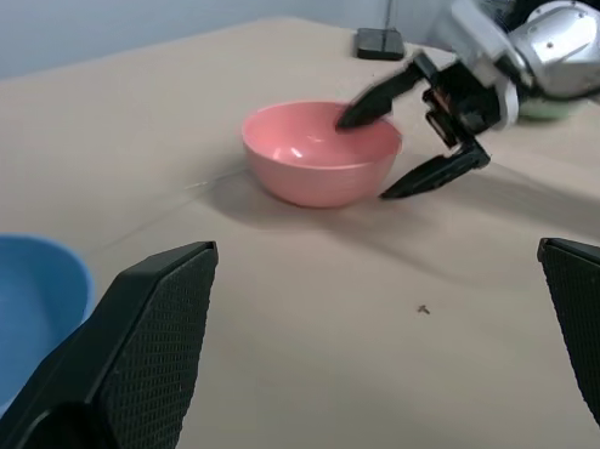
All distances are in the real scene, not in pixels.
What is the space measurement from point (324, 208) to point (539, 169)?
9.25 inches

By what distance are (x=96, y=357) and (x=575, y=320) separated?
0.265 ft

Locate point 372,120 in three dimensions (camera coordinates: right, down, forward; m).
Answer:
(0.063, -0.090, 0.410)

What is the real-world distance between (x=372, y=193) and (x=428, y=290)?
11.4 cm

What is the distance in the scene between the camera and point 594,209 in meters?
0.408

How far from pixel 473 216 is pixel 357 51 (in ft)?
1.492

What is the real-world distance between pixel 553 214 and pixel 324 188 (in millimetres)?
204

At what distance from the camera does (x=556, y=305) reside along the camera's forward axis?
94 mm

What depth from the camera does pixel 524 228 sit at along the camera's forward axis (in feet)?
1.247

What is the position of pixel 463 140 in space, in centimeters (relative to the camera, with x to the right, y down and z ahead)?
(12.5, -6.5, 35.6)

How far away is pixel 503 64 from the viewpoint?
31.1 centimetres

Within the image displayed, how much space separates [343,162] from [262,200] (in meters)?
0.085

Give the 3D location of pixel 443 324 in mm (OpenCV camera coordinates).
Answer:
(90, 63, 296)

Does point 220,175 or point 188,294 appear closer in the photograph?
point 188,294

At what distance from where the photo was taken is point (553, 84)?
1.086 ft

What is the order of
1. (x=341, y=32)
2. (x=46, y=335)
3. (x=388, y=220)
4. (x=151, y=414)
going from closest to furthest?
1. (x=151, y=414)
2. (x=46, y=335)
3. (x=388, y=220)
4. (x=341, y=32)

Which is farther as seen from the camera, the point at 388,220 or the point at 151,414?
the point at 388,220

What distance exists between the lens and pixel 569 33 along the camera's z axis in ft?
1.055

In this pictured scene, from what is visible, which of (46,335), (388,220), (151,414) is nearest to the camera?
(151,414)

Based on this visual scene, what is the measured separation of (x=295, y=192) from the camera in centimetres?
37.9

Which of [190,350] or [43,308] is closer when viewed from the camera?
[190,350]

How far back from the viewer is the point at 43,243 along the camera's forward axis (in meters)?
0.290

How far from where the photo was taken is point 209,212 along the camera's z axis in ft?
1.294
